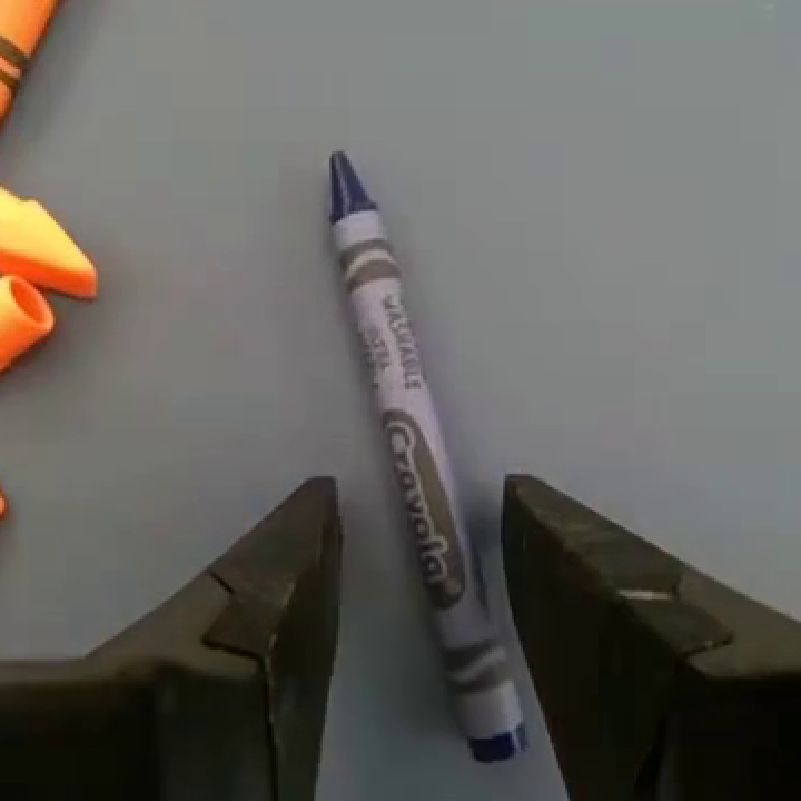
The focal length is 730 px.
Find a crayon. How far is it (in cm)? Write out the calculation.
Position in the image: (414, 466)
Opposite edges: (332, 155), (501, 759)
Span in pixels = sqrt((501 - 332)^2 + (759 - 155)^2) = 627 px
Actual span: about 9.3 cm
Distance = focal length * actual span / span in pixels = 730 * 9.3 / 627 = 10.8 cm
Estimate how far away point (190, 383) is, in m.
0.112
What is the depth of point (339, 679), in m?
0.106
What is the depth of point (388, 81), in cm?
12.4
